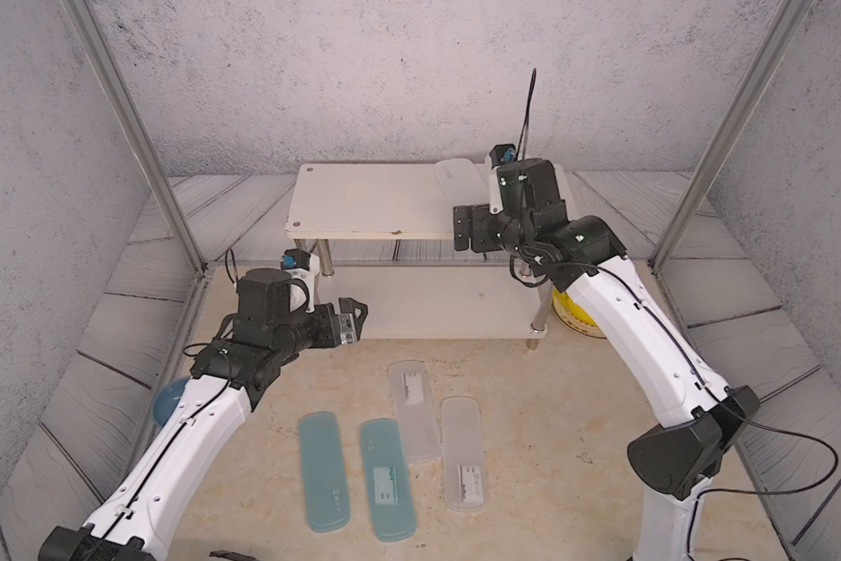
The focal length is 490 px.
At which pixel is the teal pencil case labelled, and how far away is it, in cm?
(386, 471), 87.6 cm
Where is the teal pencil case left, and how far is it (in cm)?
(328, 500), 84.6 cm
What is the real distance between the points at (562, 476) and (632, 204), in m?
0.652
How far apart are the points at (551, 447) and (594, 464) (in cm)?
8.0
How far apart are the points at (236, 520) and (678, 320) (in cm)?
106.9
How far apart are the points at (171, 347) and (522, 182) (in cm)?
92.1
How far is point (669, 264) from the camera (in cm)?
123.9
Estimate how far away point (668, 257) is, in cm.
122.8
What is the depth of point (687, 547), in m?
0.601
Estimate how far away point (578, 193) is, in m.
1.126
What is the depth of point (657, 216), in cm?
117.4
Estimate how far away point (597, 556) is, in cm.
80.2
